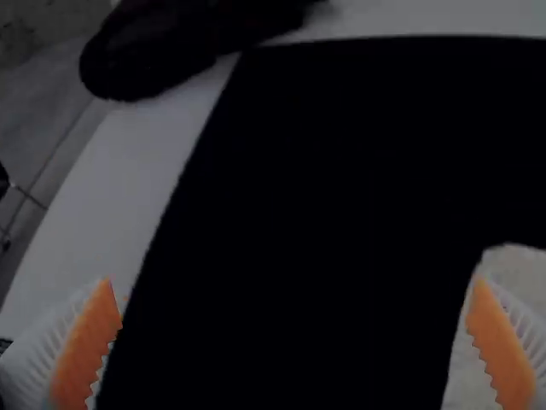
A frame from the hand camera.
Prompt: Is it the case that the surface at x=47, y=213 is closer to the camera than the surface at x=31, y=362? Yes or no?
Response: No

Prompt: Quick one: depth of the surface at x=43, y=108?
Response: 258.9 centimeters

Prompt: Please report the distance between the lens and the surface at x=64, y=313.
Response: 10.1 centimeters

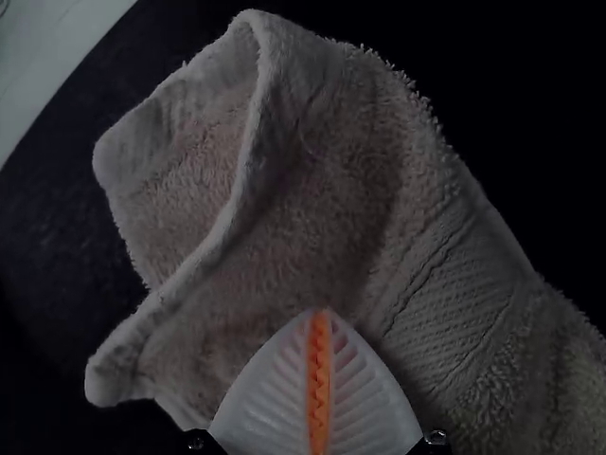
Prompt: Is it the case that the surface at x=399, y=422 is closer to the camera than the surface at x=156, y=60? Yes or no?
Response: Yes

Prompt: Quick one: depth of the surface at x=170, y=15?
Response: 30.2 centimeters

Prompt: Please report the distance between the lens and the surface at x=123, y=78.
Response: 29.9 centimeters

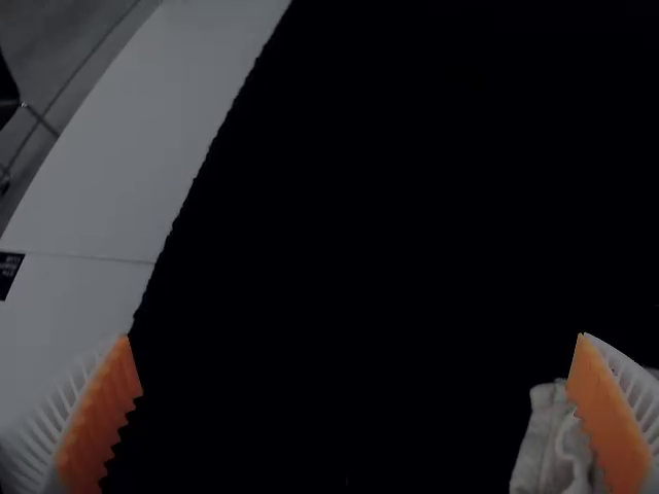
Prompt: Is it the case that the surface at x=42, y=43 is closer to the camera than the surface at x=176, y=135? Yes or no?
Response: No

Prompt: Quick one: depth of the surface at x=545, y=409?
Response: 25.1 centimeters

Prompt: Please report the distance between the lens and the surface at x=532, y=436.
Response: 24.7 centimeters

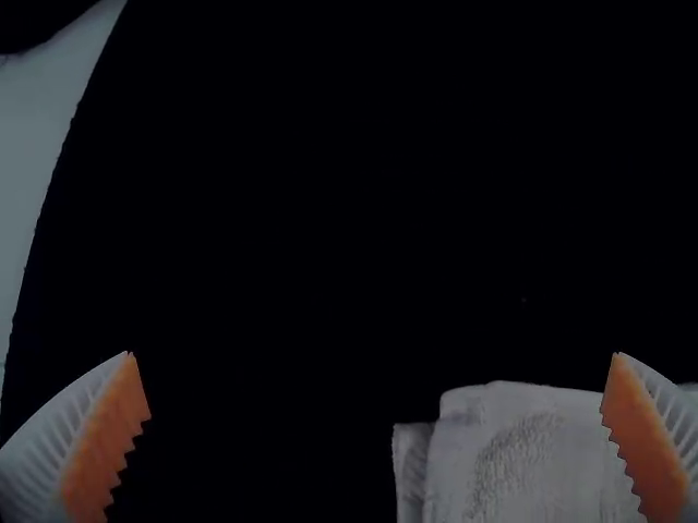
Prompt: Is it the case that the surface at x=52, y=434 is closer to the camera than the surface at x=13, y=256? Yes or no?
Response: Yes

Prompt: Quick one: depth of the surface at x=489, y=427?
Response: 22.3 centimeters

Prompt: Please report the distance between the lens and the surface at x=9, y=178.
Response: 44.8 centimeters

